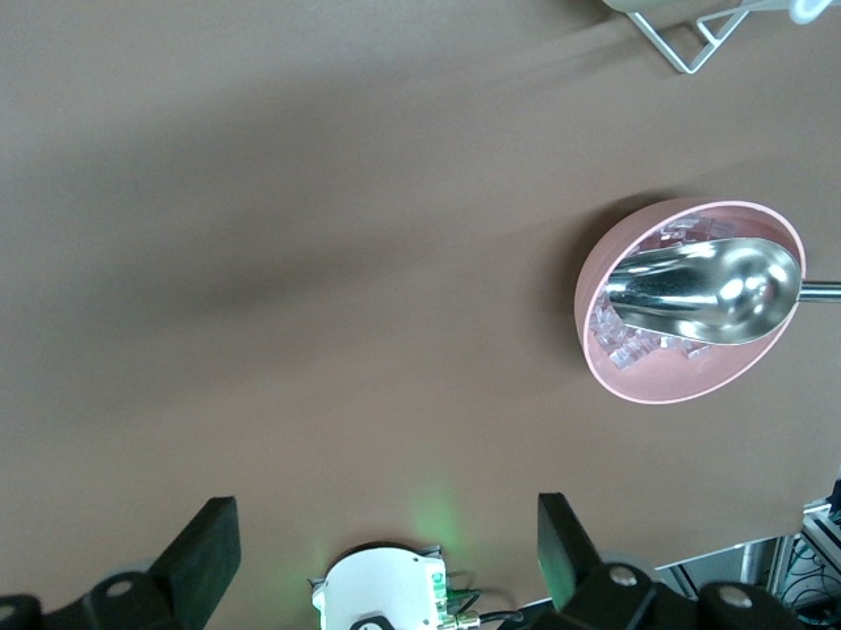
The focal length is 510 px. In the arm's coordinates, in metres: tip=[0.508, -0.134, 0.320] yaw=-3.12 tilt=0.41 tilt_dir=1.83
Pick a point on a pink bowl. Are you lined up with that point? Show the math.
Pink bowl: pixel (673, 378)
Spot straight below the gripper: (368, 204)
Gap right in the image ≈ 0.289 m
Gap up in the image ≈ -0.168 m
Image right, in the arm's axes = (cos(yaw), sin(yaw)) = (cos(-3.12), sin(-3.12)) = (-1.000, -0.022)
Image up, in the arm's axes = (-sin(yaw), cos(yaw)) = (0.022, -1.000)
Move = gap right * image right + gap up * image up = 0.289 * (-1.000, -0.022) + (-0.168) * (0.022, -1.000) = (-0.293, 0.162) m
Goal = tip + move = (0.508, -0.134) + (-0.293, 0.162) = (0.215, 0.028) m
Distance to move = sqrt((-0.293)^2 + 0.162^2) = 0.335 m
Lined up (within 0.02 m)? 0.335 >= 0.02, so no
